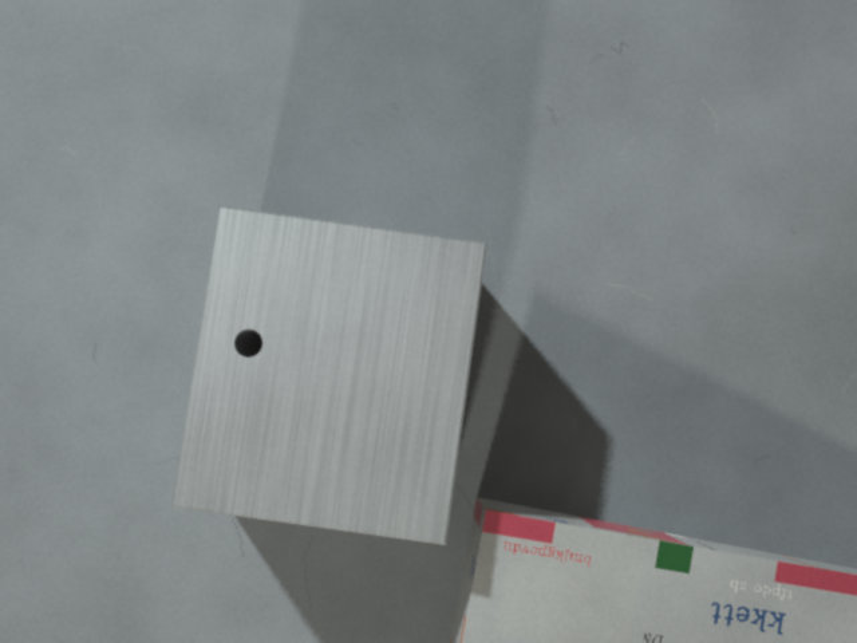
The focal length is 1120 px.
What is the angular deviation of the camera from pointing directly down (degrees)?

5°.

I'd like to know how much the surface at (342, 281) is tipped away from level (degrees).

0°.

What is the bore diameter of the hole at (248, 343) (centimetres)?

0.6 cm.

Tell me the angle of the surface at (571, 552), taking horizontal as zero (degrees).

11°.

